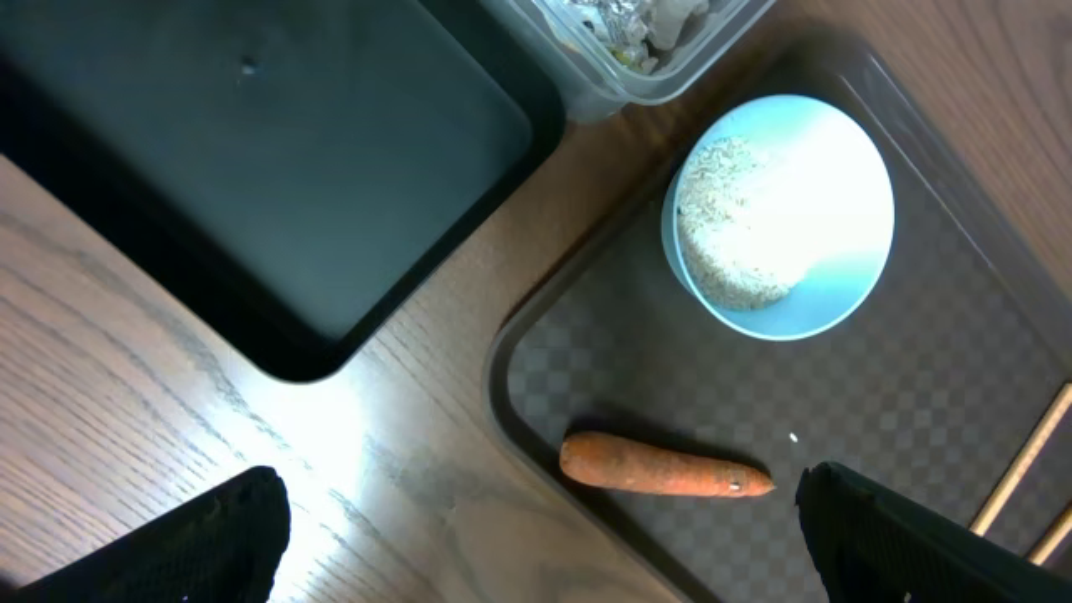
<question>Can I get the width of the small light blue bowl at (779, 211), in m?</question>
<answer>0.118 m</answer>
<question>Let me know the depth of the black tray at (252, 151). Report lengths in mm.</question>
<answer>266 mm</answer>
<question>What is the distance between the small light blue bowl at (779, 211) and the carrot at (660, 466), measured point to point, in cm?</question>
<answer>15.5 cm</answer>
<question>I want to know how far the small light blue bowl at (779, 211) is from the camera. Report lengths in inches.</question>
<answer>11.9 in</answer>
